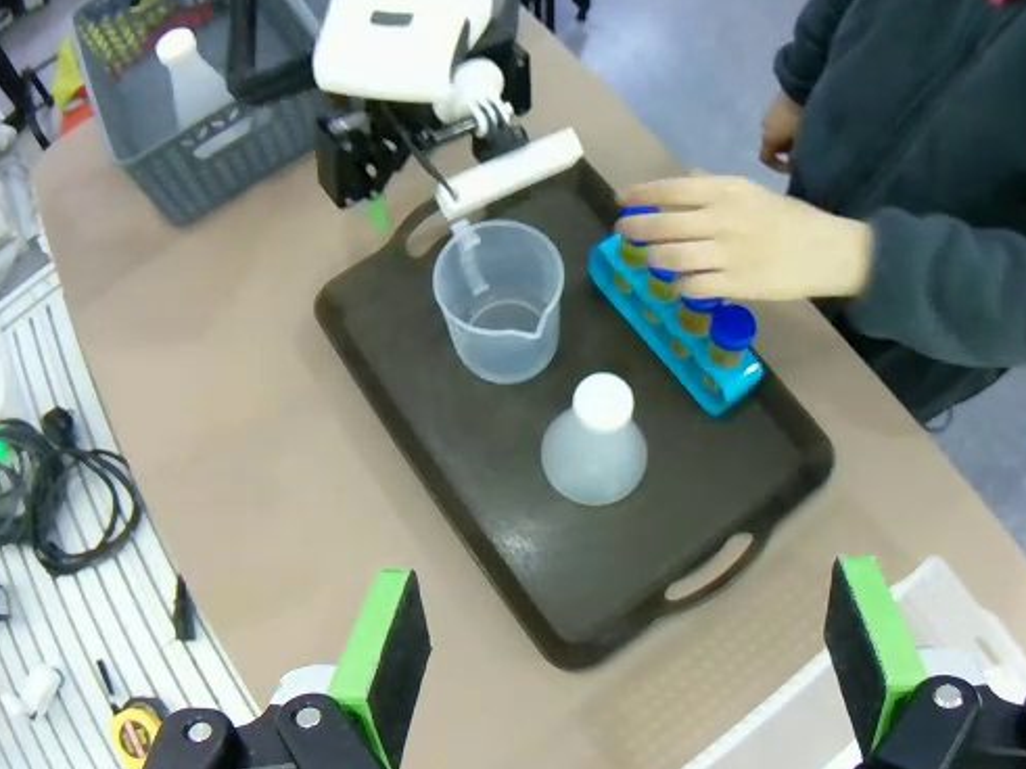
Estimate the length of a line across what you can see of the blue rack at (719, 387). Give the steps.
Physical size ≈ 17.4 cm
Opposite edges: (595, 248), (743, 396)
Size in pixels = √((743 - 595)² + (396 - 248)²) = 209 px
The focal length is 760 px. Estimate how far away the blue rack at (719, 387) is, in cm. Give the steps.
Distance from the camera = focal length · physical size / size in pixels = 760 · 17.4 / 209 = 63.3 cm
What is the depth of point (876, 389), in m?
0.658
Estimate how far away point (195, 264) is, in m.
0.658
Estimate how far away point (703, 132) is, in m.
1.898
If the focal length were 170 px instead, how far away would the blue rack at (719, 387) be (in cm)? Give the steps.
Distance from the camera = focal length · physical size / size in pixels = 170 · 17.4 / 209 = 14.2 cm
